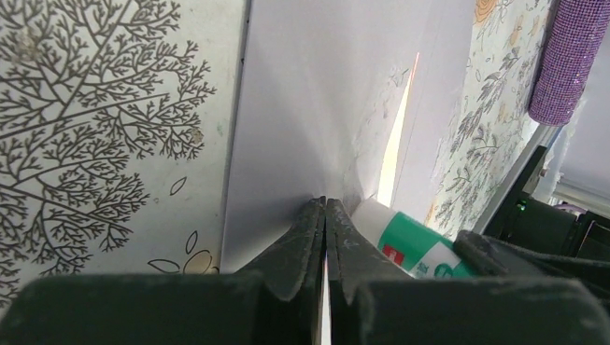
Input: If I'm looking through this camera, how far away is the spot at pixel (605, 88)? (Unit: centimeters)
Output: 57.6 centimeters.
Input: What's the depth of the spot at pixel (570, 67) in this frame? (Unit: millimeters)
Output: 320 millimeters.
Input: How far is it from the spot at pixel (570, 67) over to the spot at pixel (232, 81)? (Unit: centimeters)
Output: 33.1 centimeters.
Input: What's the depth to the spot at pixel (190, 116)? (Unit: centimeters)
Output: 9.9 centimeters.
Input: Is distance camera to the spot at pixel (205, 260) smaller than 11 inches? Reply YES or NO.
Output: YES.
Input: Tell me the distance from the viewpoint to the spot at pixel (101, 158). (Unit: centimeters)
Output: 8.8 centimeters.
